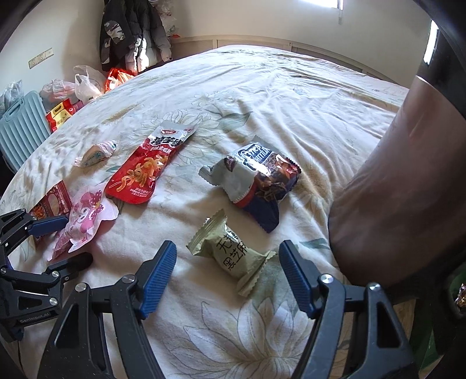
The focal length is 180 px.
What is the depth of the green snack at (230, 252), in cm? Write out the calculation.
Physical size ≈ 5.1 cm
Opposite edges: (200, 228), (259, 275)
Size in pixels = √((259 - 200)² + (275 - 228)²) = 75 px
Distance from the camera = focal length · physical size / size in pixels = 180 · 5.1 / 75 = 12.2 cm
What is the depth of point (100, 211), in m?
0.14
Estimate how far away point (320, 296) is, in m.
0.07
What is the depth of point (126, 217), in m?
0.15
